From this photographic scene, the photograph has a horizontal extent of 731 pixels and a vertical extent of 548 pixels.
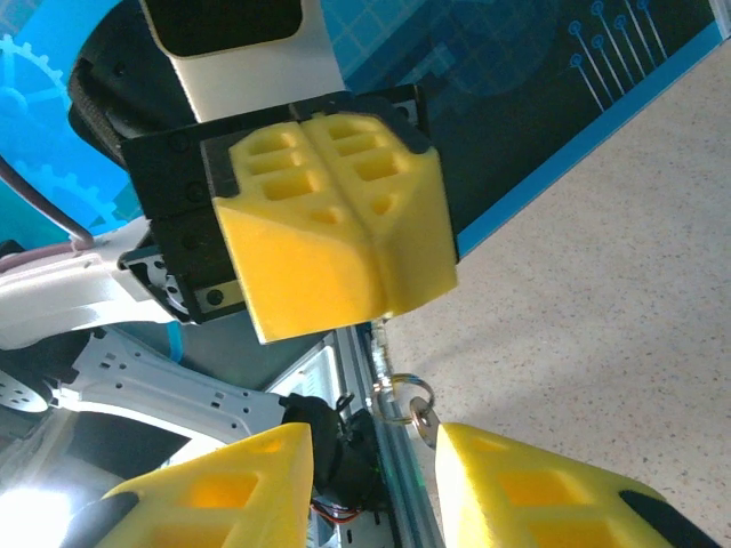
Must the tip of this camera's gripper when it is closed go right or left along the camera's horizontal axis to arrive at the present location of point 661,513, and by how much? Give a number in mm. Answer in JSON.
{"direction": "right", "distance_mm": 37}

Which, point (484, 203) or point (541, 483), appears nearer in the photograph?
point (541, 483)

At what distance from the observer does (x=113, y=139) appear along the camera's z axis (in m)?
0.199

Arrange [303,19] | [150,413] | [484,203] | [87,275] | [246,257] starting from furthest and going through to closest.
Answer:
[484,203]
[150,413]
[87,275]
[303,19]
[246,257]

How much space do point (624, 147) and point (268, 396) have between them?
553 millimetres

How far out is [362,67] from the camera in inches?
23.92

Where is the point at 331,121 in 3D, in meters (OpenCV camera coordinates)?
(-0.009, -0.042, 0.119)

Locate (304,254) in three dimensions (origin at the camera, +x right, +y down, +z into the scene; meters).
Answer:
(-0.012, -0.005, 0.083)

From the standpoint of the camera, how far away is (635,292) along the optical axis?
1.476 ft

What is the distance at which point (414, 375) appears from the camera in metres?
0.591

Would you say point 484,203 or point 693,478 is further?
point 484,203

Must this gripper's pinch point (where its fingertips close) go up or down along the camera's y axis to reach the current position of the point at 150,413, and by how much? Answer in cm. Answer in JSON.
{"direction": "down", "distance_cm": 8.7}

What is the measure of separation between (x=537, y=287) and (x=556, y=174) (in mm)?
224

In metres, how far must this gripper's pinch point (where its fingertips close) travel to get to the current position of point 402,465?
0.456

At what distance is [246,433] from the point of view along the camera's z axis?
426 millimetres

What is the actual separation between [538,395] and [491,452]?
1.367 ft

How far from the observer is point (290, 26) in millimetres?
131

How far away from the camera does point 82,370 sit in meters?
0.385

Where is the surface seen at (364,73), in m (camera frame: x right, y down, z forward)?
(-0.003, -0.282, 0.611)

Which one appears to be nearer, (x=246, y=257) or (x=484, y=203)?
(x=246, y=257)

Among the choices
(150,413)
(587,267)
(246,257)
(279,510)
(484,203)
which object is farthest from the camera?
(484,203)

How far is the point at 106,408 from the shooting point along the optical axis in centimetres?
39.0

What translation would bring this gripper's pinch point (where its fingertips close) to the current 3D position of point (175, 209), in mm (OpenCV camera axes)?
(-60, -56, 44)

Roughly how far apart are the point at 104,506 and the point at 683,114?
70.5 cm

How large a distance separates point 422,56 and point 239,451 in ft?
2.102

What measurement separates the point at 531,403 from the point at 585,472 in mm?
417

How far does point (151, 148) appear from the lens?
0.129 m
